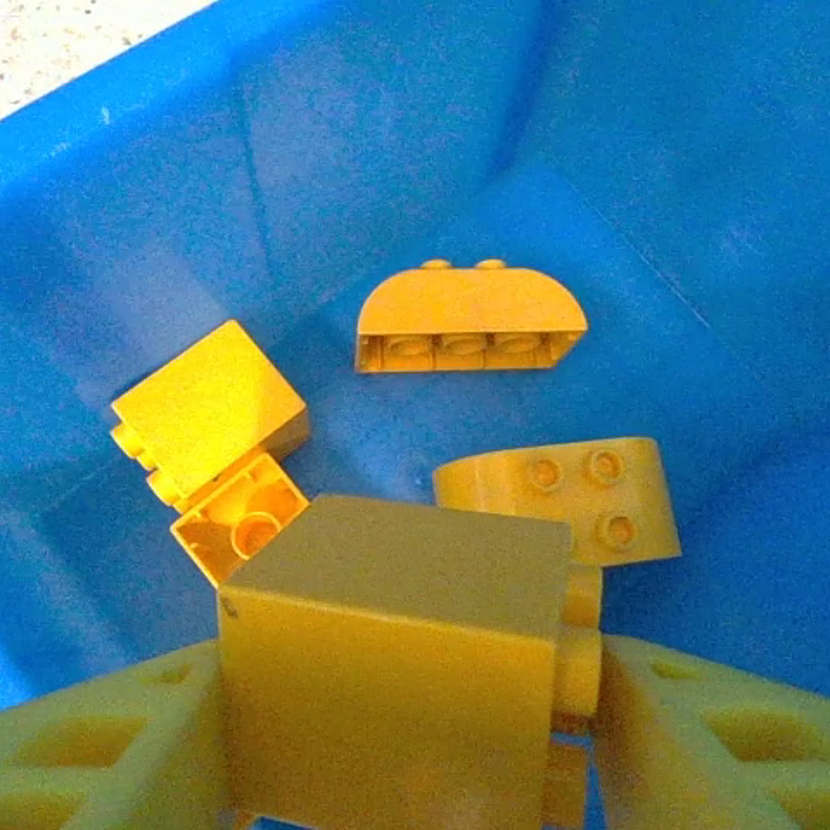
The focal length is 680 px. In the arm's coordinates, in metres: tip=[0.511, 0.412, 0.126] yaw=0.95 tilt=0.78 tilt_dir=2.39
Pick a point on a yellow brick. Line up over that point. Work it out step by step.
Yellow brick: pixel (391, 632)
Where the gripper would land: (417, 673)
Gap right in the image: about -0.006 m
Gap up in the image: about 0.005 m
Image right, in the arm's axes = (cos(yaw), sin(yaw)) = (cos(0.95), sin(0.95)) = (0.582, 0.813)
Image up, in the arm's axes = (-sin(yaw), cos(yaw)) = (-0.813, 0.582)
Move = gap right * image right + gap up * image up = -0.006 * (0.582, 0.813) + 0.005 * (-0.813, 0.582) = (-0.008, -0.002) m
New position = tip + move = (0.511, 0.412) + (-0.008, -0.002) = (0.503, 0.410) m
Length of the move = sqrt((-0.008)^2 + (-0.002)^2) = 0.008 m
Lined up to begin with (within 0.02 m)? 0.008 < 0.02, so yes
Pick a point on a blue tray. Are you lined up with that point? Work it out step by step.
Blue tray: pixel (370, 139)
Where the gripper would land: (417, 673)
Gap right in the image: about -0.006 m
Gap up in the image: about 0.118 m
Image right, in the arm's axes = (cos(yaw), sin(yaw)) = (cos(0.95), sin(0.95)) = (0.582, 0.813)
Image up, in the arm's axes = (-sin(yaw), cos(yaw)) = (-0.813, 0.582)
Move = gap right * image right + gap up * image up = -0.006 * (0.582, 0.813) + 0.118 * (-0.813, 0.582) = (-0.099, 0.064) m
New position = tip + move = (0.511, 0.412) + (-0.099, 0.064) = (0.412, 0.476) m
Length of the move = sqrt((-0.099)^2 + 0.064^2) = 0.118 m
Lined up (within 0.02 m)? 0.118 >= 0.02, so no
